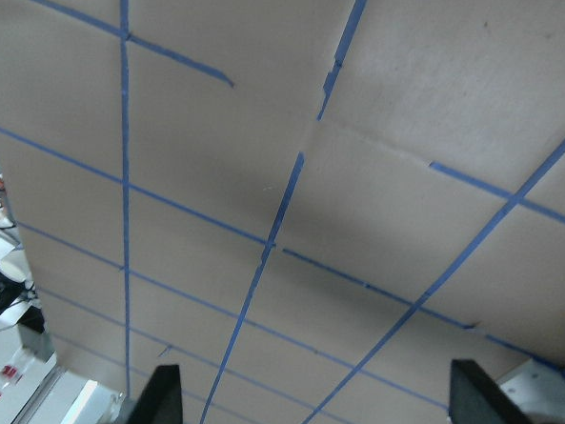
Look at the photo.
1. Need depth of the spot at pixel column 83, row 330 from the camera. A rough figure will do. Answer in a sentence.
It's about 112 cm away.
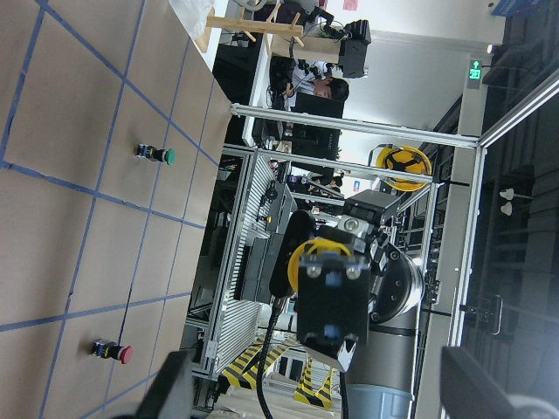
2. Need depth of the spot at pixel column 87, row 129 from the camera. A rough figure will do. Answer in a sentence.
It's about 74 cm away.
